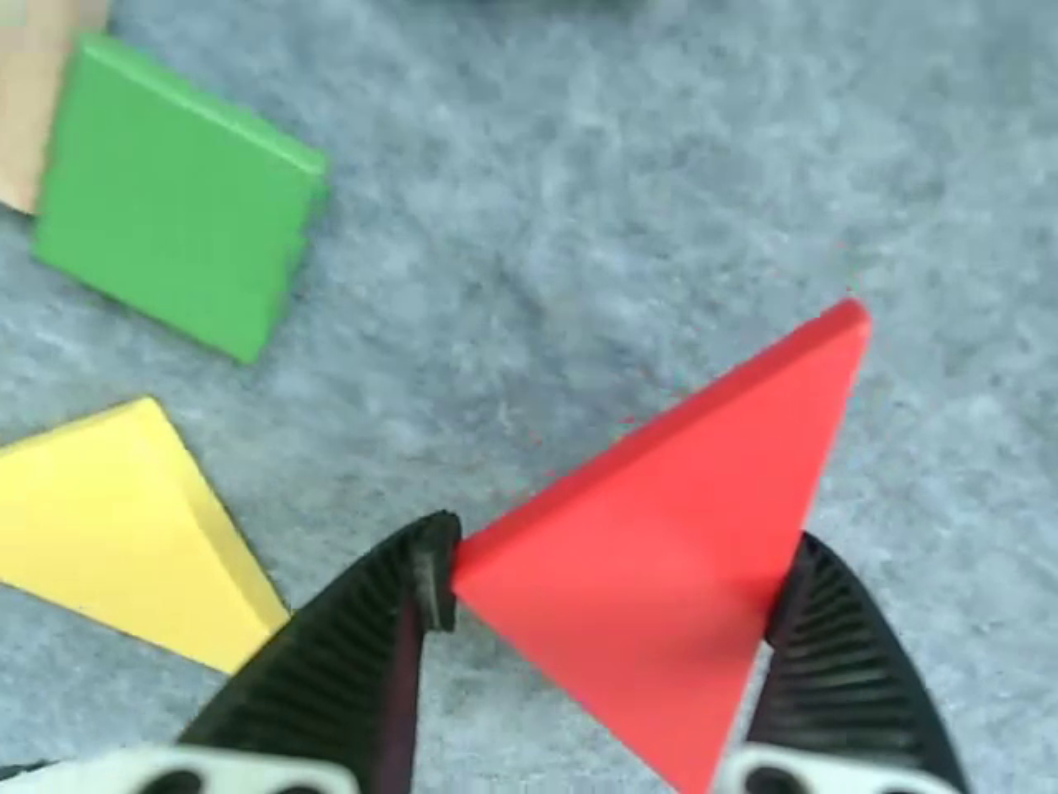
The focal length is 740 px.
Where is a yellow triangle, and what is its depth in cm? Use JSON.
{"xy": [119, 536], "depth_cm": 13.6}
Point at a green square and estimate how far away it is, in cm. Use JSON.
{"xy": [177, 202], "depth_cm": 10.7}
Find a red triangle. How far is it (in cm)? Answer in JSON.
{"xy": [633, 579], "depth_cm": 11.0}
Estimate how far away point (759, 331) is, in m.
0.119
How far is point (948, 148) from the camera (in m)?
0.105
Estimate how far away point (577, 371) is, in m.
0.124
